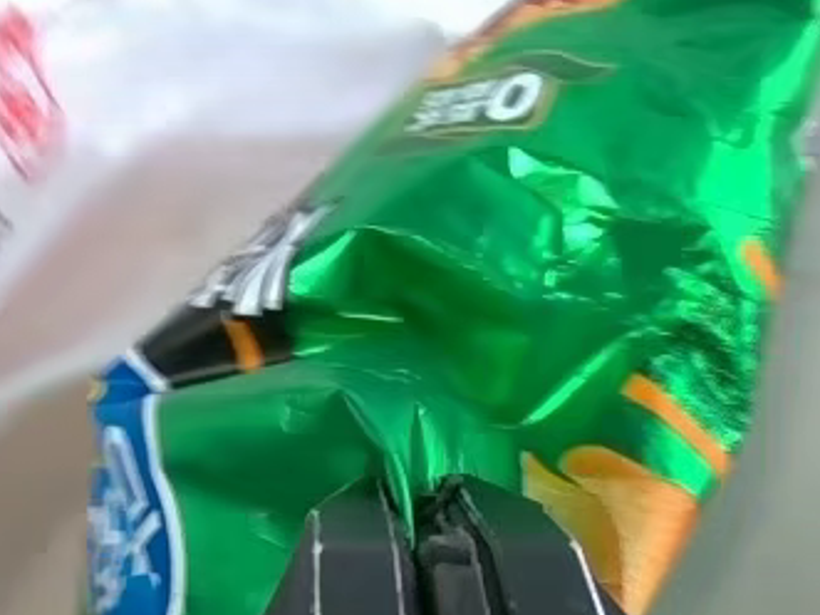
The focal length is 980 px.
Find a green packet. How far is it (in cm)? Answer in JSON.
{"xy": [519, 291], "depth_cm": 11.8}
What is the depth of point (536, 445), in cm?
11.9
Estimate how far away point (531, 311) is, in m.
0.118
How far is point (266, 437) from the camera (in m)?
0.111
